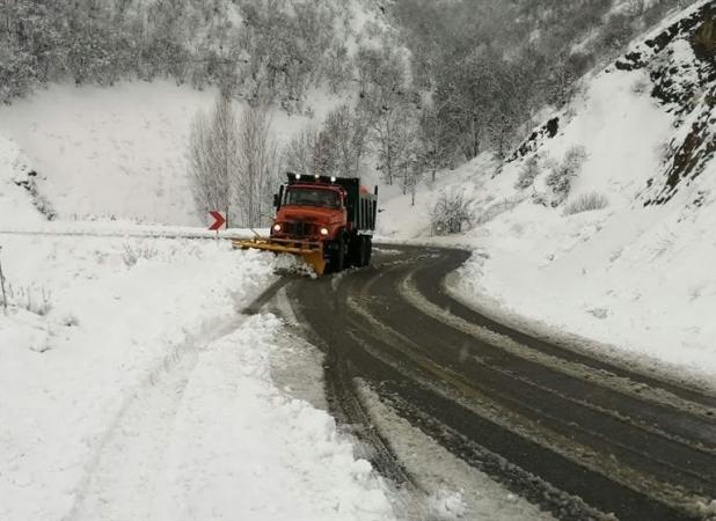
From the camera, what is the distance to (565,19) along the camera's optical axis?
64562mm

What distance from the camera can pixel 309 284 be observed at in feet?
42.9

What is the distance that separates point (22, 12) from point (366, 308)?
39515 millimetres

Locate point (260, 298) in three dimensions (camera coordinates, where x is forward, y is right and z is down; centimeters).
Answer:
(1095, -198, 76)

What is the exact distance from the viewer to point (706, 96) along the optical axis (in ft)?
49.7

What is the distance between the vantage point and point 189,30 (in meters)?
48.9

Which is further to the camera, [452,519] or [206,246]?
[206,246]

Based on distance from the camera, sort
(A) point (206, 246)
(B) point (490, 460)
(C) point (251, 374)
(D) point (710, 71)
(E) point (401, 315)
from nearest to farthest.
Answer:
(B) point (490, 460), (C) point (251, 374), (E) point (401, 315), (A) point (206, 246), (D) point (710, 71)

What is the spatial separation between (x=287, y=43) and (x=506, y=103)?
22.1 meters

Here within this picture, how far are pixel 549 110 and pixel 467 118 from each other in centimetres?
1345

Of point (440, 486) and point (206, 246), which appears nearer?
point (440, 486)

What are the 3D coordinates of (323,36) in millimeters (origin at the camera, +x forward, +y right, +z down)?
(57406, -3626, -23782)

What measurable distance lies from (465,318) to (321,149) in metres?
35.8

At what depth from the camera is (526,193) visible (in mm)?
33469

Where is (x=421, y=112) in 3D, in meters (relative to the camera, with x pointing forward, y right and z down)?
(58.16, 6.79, -15.87)

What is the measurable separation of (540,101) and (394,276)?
4055 centimetres

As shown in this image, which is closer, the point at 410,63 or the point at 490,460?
the point at 490,460

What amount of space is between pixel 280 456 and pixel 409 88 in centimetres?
5932

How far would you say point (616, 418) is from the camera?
5320 mm

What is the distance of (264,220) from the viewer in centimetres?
4138

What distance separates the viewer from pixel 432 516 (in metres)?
3.55

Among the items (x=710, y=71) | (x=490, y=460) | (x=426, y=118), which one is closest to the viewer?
(x=490, y=460)

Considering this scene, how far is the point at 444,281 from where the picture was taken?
14.7 meters
